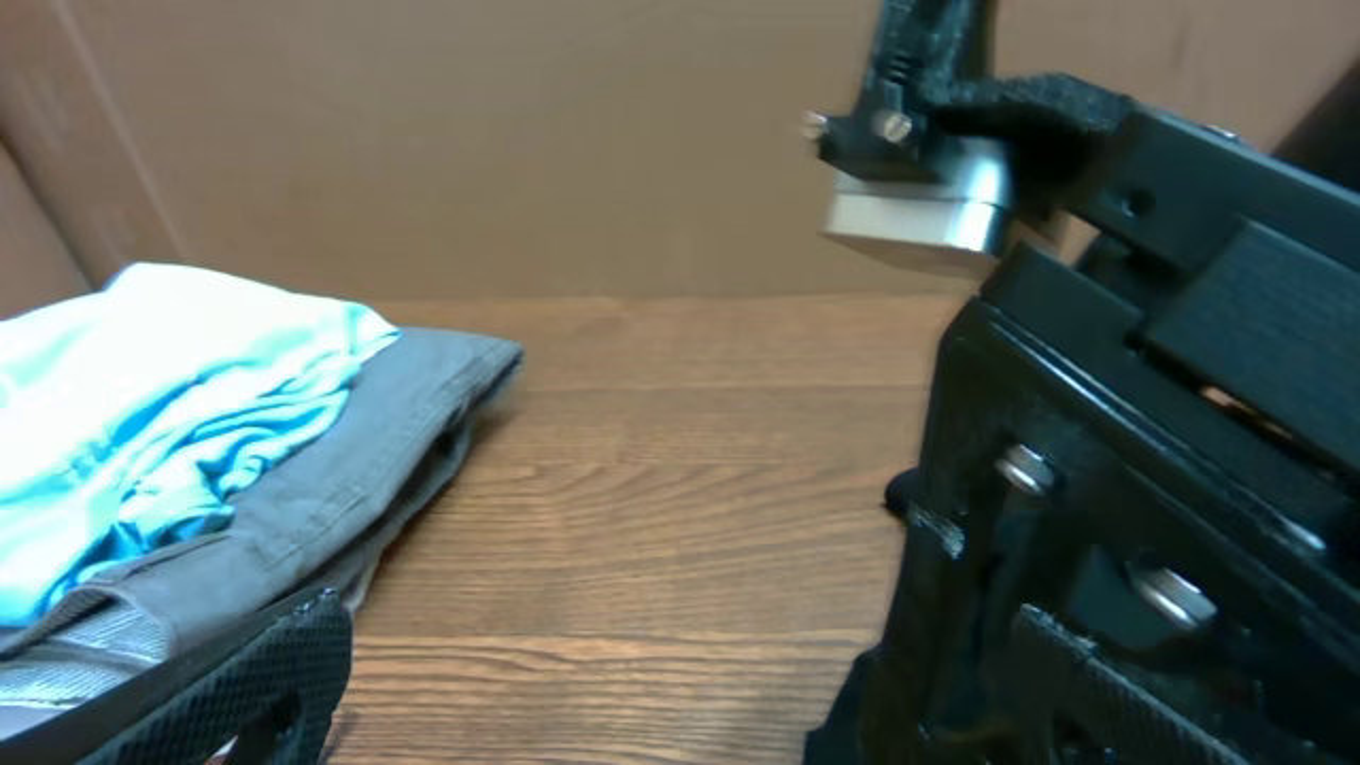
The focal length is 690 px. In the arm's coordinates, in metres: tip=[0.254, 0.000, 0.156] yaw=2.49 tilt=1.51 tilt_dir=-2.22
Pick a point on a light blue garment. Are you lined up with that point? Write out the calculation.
Light blue garment: pixel (177, 375)
Where the gripper would land if lowered straight down: below the image
Error right in the image: about -0.227 m
Error up in the image: about 0.203 m
Image right, in the arm's axes = (cos(yaw), sin(yaw)) = (cos(2.49), sin(2.49)) = (-0.795, 0.606)
Image up, in the arm's axes = (-sin(yaw), cos(yaw)) = (-0.606, -0.795)
Move = error right * image right + error up * image up = -0.227 * (-0.795, 0.606) + 0.203 * (-0.606, -0.795) = (0.057, -0.299) m
Goal = tip + move = (0.254, 0.000) + (0.057, -0.299) = (0.311, -0.299) m
Distance to move = sqrt(0.057^2 + (-0.299)^2) = 0.304 m
Lined up (within 0.02 m)? 0.304 >= 0.02, so no
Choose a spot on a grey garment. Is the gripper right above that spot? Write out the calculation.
Grey garment: pixel (332, 502)
Where the gripper would land if lowered straight down: below the image
Error right in the image: about -0.146 m
Error up in the image: about 0.159 m
Image right, in the arm's axes = (cos(yaw), sin(yaw)) = (cos(2.49), sin(2.49)) = (-0.795, 0.606)
Image up, in the arm's axes = (-sin(yaw), cos(yaw)) = (-0.606, -0.795)
Move = error right * image right + error up * image up = -0.146 * (-0.795, 0.606) + 0.159 * (-0.606, -0.795) = (0.020, -0.215) m
Goal = tip + move = (0.254, 0.000) + (0.020, -0.215) = (0.274, -0.215) m
Distance to move = sqrt(0.020^2 + (-0.215)^2) = 0.216 m
Lined up (within 0.02 m)? 0.216 >= 0.02, so no
